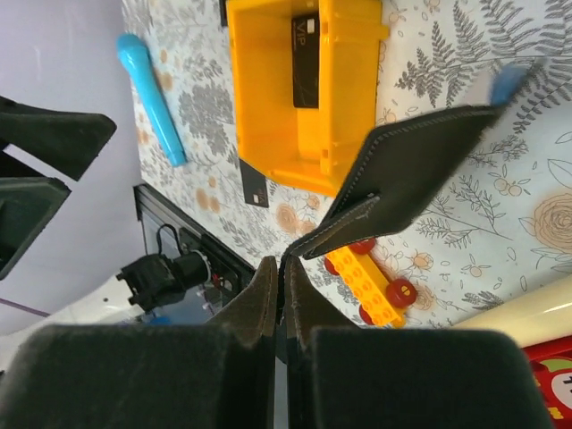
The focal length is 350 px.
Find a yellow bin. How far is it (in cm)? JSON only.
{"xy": [302, 147], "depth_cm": 39.4}
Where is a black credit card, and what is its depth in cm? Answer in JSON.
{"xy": [307, 24], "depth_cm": 33.4}
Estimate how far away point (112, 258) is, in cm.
86.2
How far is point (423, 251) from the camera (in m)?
0.323
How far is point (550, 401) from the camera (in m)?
0.254
